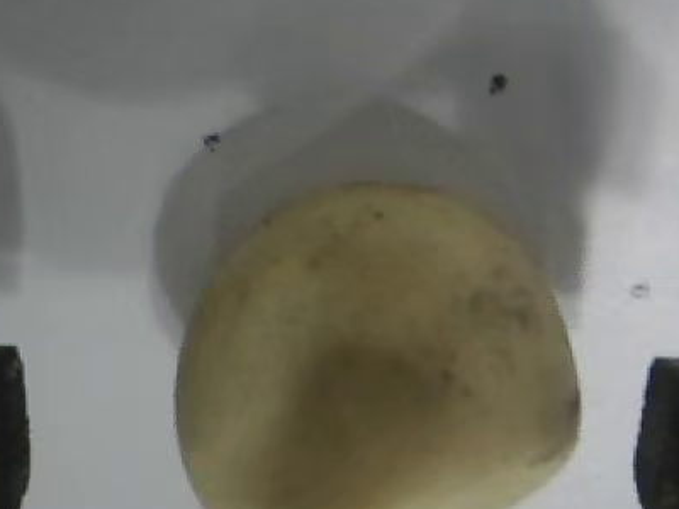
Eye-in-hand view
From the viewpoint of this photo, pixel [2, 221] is 14.6 centimeters away.
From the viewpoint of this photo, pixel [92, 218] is 14.5 centimeters away.
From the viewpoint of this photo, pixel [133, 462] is 16.0 centimeters away.
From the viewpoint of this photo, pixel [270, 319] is 11.9 centimeters away.
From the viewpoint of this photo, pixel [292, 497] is 11.6 centimeters away.
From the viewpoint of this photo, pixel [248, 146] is 13.9 centimeters away.
